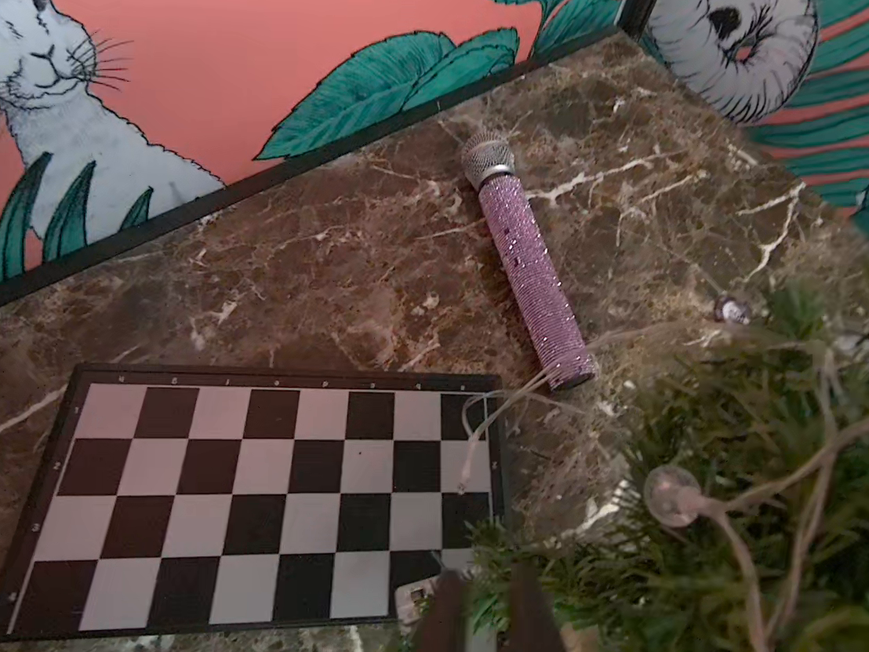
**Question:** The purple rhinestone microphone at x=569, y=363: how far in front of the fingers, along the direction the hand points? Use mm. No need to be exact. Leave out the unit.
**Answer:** 276

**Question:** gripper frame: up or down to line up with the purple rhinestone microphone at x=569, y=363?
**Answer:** down

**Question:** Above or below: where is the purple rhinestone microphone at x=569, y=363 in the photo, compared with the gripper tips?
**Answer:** Above.

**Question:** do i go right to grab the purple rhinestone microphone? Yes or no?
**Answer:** Yes.

